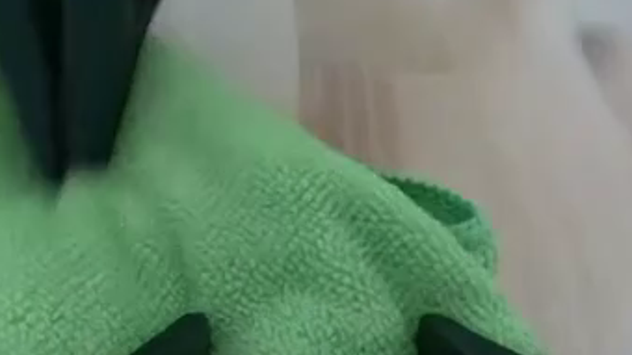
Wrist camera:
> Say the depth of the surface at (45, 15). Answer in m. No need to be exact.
0.11 meters
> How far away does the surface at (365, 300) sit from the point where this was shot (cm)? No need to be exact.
11 centimeters
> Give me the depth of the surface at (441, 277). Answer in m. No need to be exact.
0.11 meters
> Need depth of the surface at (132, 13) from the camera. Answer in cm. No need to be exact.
11 centimeters
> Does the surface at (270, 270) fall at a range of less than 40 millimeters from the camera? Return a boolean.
false
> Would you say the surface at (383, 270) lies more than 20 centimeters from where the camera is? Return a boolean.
false
